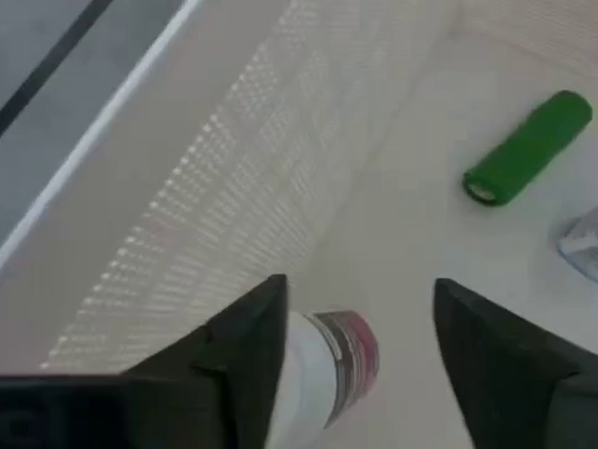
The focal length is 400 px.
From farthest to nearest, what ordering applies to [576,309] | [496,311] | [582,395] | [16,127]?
1. [16,127]
2. [576,309]
3. [496,311]
4. [582,395]

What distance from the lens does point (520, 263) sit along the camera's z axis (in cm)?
25.6

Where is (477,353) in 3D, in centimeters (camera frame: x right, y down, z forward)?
(3.6, 2.6, 7.8)

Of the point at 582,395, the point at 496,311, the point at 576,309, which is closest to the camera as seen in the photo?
the point at 582,395

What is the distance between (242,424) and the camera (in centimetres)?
7.0

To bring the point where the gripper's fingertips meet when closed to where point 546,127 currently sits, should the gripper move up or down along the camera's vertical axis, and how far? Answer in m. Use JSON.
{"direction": "up", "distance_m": 0.085}

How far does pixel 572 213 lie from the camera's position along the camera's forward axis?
257mm

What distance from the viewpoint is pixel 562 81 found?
0.919 feet

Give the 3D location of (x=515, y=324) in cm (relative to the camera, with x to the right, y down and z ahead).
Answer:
(4.2, 1.9, 7.5)

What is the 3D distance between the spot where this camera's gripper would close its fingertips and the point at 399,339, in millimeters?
165

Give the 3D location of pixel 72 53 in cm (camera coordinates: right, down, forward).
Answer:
(-19.6, -14.9, 36.6)

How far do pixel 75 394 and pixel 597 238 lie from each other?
0.264 meters

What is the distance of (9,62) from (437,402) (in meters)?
0.445

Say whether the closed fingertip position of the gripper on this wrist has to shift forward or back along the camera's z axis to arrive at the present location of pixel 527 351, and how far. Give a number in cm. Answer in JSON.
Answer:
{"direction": "back", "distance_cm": 4.4}

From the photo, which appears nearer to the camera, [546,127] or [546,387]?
[546,387]

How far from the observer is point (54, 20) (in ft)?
1.241

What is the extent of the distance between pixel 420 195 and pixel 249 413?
23.1 centimetres

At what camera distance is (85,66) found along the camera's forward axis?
0.359 metres

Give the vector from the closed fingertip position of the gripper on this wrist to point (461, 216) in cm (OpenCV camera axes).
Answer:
(9.3, -2.6, 16.1)

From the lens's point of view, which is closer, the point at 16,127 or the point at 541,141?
the point at 541,141

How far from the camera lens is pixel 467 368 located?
8.3 cm

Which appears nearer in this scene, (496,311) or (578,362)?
(578,362)

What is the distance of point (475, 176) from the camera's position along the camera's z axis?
261 mm

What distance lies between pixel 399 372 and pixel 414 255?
77mm

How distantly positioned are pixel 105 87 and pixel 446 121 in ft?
0.916

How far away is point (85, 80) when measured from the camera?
0.356 metres

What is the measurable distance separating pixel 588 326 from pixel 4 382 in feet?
0.972
